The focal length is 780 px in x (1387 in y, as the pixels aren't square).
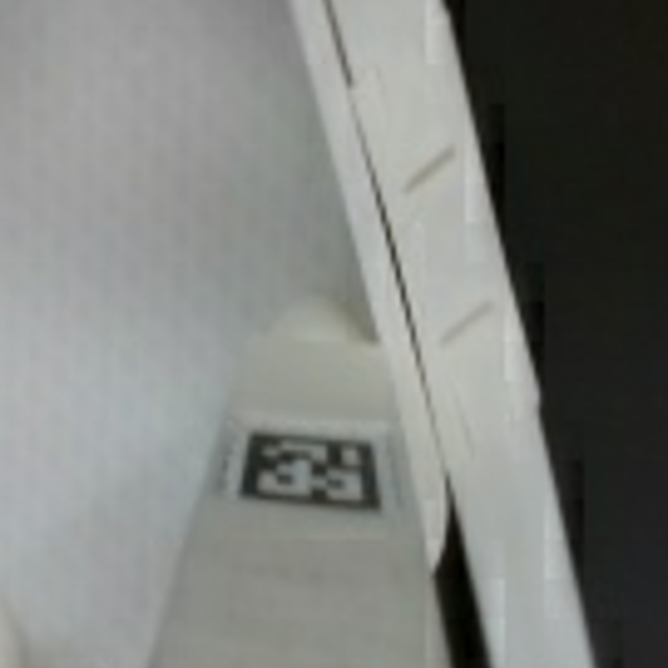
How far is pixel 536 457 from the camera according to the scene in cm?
17.1

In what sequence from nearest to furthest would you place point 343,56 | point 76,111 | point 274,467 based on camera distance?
point 274,467
point 343,56
point 76,111

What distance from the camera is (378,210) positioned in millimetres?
166

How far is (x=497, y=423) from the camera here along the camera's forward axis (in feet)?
0.558

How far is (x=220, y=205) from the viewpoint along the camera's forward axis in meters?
0.191

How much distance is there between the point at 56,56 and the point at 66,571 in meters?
0.073

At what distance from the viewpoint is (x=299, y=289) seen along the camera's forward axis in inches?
7.58

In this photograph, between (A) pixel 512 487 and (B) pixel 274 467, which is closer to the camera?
(B) pixel 274 467

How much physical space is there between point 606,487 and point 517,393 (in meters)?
0.046

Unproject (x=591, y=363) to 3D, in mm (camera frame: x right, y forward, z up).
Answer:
(64, 198, -4)

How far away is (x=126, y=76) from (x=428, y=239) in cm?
7.6

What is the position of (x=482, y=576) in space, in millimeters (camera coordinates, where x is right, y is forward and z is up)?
(33, 174, -30)

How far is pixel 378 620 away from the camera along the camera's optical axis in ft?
0.283

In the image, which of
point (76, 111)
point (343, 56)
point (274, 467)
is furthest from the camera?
point (76, 111)

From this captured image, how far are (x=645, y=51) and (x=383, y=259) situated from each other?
74 millimetres

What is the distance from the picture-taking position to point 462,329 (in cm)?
16.8

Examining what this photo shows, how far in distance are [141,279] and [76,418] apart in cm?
2.6

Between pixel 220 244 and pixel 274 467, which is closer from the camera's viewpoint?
pixel 274 467

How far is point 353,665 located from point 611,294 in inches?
5.36

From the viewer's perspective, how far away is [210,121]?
0.619 feet

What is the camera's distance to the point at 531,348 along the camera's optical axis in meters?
0.197

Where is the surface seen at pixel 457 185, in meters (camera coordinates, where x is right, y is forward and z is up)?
(0.026, 0.165, 0.017)

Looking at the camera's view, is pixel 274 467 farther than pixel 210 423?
No
